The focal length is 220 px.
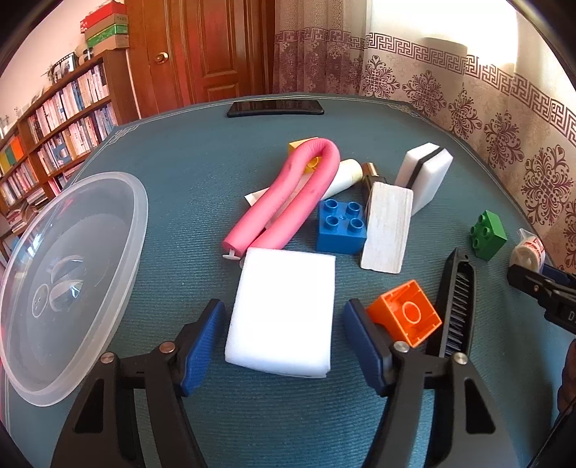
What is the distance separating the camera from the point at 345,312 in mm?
111

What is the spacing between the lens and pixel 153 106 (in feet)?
2.957

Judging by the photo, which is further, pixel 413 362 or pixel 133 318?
pixel 133 318

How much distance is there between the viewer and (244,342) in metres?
0.085

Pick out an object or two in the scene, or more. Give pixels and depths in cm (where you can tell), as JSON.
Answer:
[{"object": "orange brick", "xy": [405, 316], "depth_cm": 9.1}, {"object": "phone", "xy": [275, 107], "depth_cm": 32.3}, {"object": "pink foam roller", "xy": [305, 203], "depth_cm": 14.3}, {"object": "white sponge block", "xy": [282, 309], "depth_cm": 9.3}, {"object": "clear plastic bowl", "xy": [68, 274]}, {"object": "black comb", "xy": [455, 306], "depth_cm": 10.5}]

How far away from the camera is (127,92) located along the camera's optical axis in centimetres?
73.6

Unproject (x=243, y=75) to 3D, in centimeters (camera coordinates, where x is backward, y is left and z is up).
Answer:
(-91.8, 21.7, 92.1)

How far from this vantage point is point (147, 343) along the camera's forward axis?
0.106 m

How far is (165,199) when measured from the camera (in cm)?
18.7

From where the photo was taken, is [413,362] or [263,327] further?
[263,327]

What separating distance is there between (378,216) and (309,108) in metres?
0.282

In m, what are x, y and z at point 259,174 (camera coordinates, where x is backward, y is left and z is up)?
(-0.205, 0.024, 0.070)

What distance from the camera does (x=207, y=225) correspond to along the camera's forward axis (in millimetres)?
164

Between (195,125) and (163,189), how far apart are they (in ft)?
0.612

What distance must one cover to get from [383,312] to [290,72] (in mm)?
858

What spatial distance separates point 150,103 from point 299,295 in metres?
1.366

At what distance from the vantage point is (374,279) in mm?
133

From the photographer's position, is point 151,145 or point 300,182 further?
point 151,145
